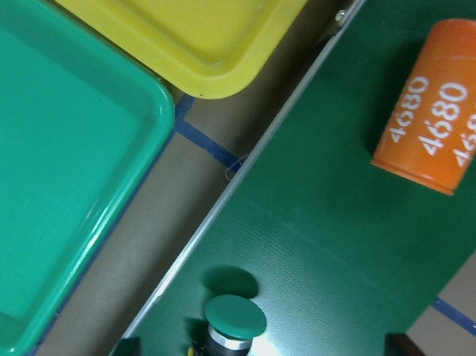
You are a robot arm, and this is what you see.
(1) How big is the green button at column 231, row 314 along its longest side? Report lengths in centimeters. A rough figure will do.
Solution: Looks like 4 centimeters.
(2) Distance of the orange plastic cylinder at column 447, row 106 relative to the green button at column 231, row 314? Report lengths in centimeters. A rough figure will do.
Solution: Best guess: 17 centimeters.
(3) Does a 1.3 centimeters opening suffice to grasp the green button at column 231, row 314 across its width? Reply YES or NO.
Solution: NO
